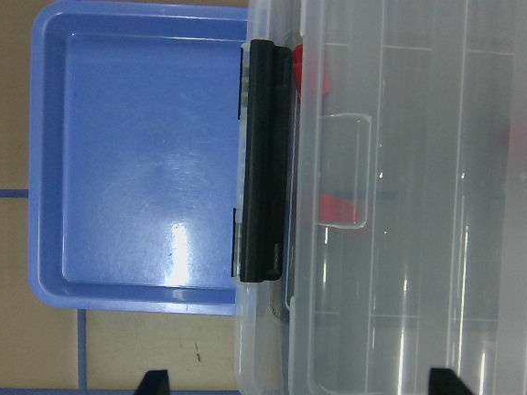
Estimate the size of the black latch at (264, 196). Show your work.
Physical size ~ 17.8 cm
Edge pixels: (260, 280), (272, 43)
Apparent size = sqrt((272 - 260)**2 + (280 - 43)**2) = 237 px
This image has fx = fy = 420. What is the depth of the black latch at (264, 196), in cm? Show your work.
Depth = focal length * physical size / apparent size = 420 * 17.8 / 237 = 31.5 cm
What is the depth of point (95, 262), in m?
0.49
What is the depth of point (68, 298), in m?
0.47
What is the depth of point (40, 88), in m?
0.46
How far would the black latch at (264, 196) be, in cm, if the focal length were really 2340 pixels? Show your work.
Depth = focal length * physical size / apparent size = 2340 * 17.8 / 237 = 175.7 cm
